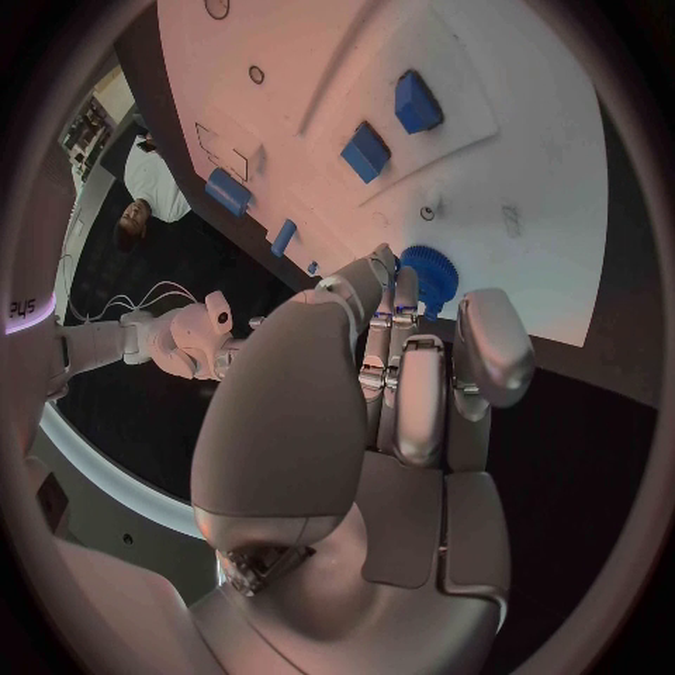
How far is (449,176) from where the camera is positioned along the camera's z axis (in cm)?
8.7

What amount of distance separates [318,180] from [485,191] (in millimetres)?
132

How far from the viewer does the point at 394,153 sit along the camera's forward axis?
88mm

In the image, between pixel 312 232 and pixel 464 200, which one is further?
pixel 312 232

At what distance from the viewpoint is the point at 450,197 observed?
97 mm

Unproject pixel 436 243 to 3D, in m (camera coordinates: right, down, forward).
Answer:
(0.079, -0.062, 0.138)

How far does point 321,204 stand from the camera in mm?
177

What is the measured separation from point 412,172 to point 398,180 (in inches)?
0.48

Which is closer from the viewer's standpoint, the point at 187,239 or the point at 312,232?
the point at 312,232

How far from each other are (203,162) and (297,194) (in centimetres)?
17.3

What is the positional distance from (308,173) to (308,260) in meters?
0.164

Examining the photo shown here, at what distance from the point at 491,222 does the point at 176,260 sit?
1244 millimetres

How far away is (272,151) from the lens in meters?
0.138

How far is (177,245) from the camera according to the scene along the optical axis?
794mm

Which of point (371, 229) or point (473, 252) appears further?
point (371, 229)

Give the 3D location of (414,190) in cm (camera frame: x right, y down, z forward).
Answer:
(5.0, -8.1, 11.0)

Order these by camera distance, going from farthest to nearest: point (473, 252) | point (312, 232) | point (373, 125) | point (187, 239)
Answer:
1. point (187, 239)
2. point (312, 232)
3. point (473, 252)
4. point (373, 125)

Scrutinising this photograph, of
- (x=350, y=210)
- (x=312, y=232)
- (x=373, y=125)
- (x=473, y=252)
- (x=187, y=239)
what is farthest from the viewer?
(x=187, y=239)

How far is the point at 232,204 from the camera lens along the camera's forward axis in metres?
0.207

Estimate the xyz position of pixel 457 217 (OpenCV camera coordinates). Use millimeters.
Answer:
(80, -66, 106)

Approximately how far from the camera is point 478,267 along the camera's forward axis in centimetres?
12.7

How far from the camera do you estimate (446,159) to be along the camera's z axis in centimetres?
7.9

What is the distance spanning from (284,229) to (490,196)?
210 millimetres
